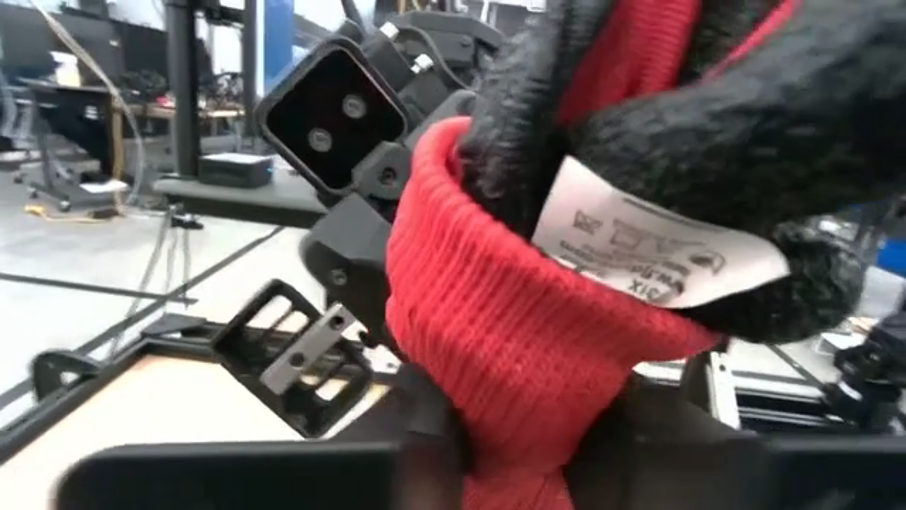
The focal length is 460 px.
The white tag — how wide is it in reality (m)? 0.014 metres.
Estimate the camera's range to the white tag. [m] 0.066 metres.
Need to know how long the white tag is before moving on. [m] 0.033 metres.
